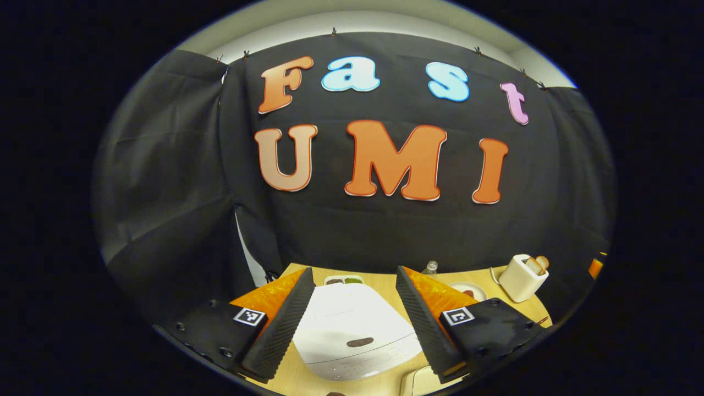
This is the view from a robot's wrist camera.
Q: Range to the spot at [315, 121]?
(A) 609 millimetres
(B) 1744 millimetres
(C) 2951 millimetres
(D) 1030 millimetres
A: (A) 609 millimetres
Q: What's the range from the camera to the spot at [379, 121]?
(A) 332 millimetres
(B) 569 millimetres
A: (B) 569 millimetres
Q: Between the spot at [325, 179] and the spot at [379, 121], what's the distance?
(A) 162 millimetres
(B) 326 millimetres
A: (B) 326 millimetres
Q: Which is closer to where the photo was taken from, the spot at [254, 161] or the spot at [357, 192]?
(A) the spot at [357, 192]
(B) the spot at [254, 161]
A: (A) the spot at [357, 192]
